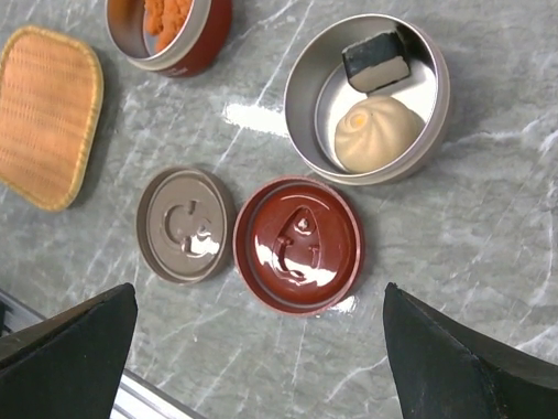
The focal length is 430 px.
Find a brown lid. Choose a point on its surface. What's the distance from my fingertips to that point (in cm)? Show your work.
Where the fingertips would meet: at (256, 296), depth ≈ 14.9 cm
Brown lid: at (187, 208), depth ≈ 42.7 cm
Forward = object depth - fingertip depth = 42.7 - 14.9 = 27.8 cm
Right of the fingertips ≈ -7.8 cm
Down from the fingertips ≈ -5.1 cm
Straight-line distance = sqrt(forward^2 + right^2 + down^2) = sqrt(27.8^2 + (-7.8)^2 + (-5.1)^2) = 29.3 cm
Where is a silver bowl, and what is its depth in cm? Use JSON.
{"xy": [319, 96], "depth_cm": 35.1}
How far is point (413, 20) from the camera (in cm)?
32.6
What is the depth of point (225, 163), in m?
0.414
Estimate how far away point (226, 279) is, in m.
0.418
